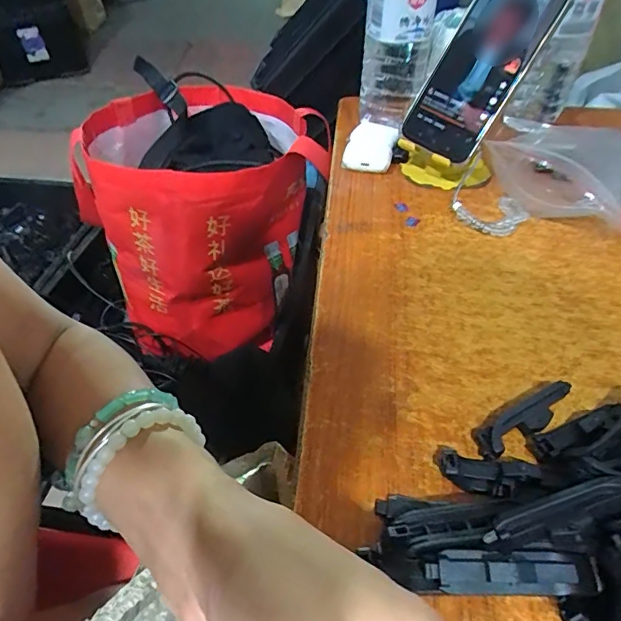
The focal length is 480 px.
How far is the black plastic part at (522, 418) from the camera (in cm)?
28.2
